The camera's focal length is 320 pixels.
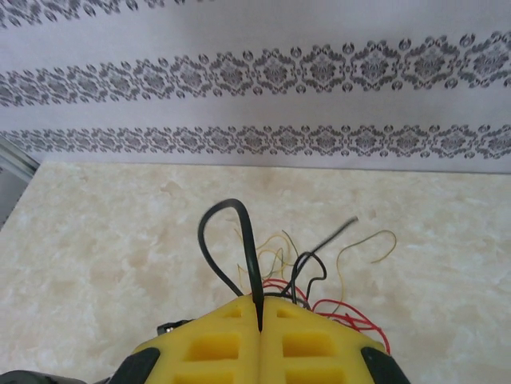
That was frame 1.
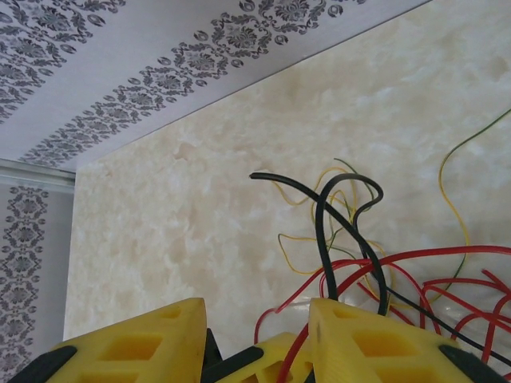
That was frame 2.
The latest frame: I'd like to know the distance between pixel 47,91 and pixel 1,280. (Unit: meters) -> 0.419m
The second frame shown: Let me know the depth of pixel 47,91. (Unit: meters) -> 0.398m
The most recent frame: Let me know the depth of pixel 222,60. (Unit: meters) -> 0.354m
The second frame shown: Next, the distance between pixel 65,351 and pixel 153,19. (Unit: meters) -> 0.308m
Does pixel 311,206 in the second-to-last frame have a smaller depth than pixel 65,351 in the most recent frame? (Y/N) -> N
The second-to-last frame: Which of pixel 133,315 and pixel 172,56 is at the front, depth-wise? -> pixel 172,56
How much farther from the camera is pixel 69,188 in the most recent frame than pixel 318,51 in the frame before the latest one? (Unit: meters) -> 0.346m
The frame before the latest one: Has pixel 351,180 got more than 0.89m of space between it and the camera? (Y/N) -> N
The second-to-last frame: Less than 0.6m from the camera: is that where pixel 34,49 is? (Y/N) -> Y
